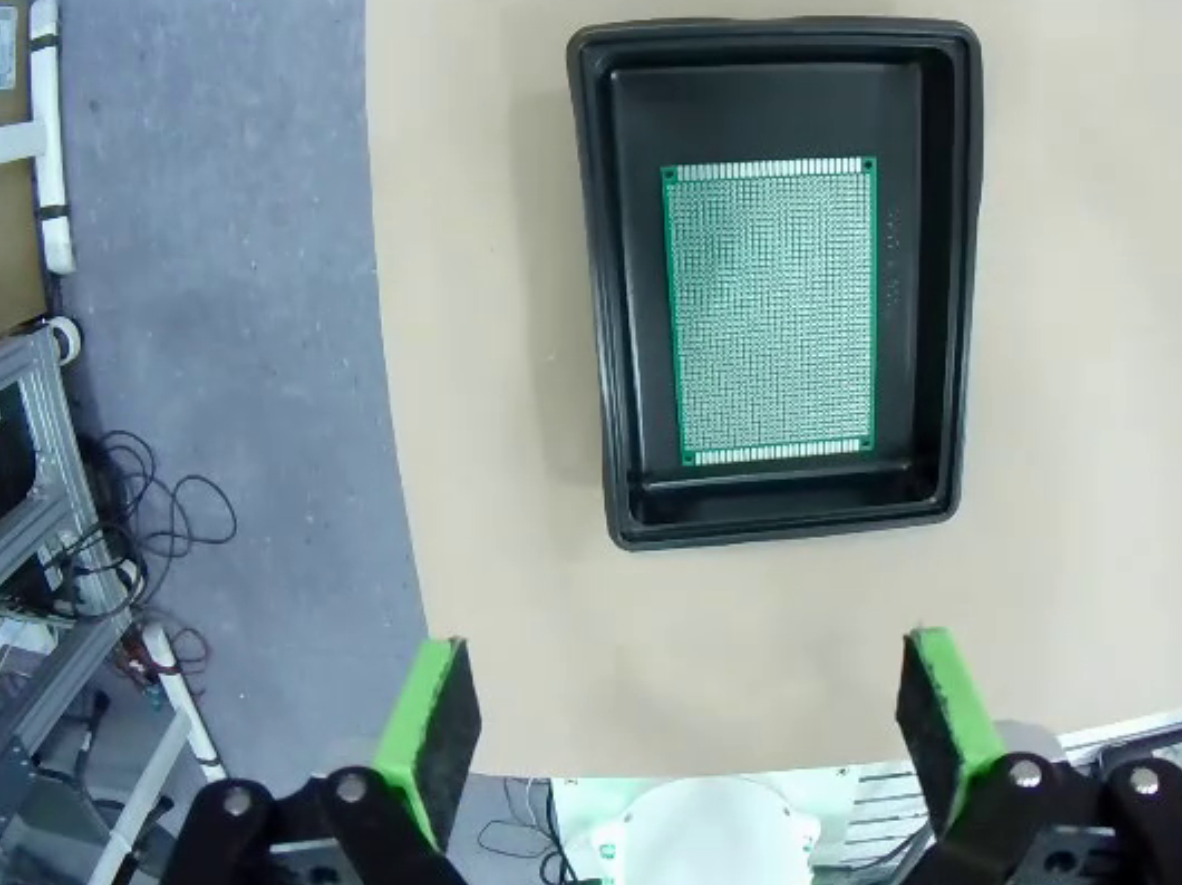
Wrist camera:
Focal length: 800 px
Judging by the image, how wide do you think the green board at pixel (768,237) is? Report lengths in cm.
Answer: 7.8 cm
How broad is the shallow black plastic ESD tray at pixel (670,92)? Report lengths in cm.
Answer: 13.3 cm
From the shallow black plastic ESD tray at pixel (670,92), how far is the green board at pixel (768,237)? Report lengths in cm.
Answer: 6.4 cm
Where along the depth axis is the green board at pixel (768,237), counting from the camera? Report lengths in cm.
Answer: 29.1 cm
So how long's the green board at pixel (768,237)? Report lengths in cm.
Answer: 11.9 cm
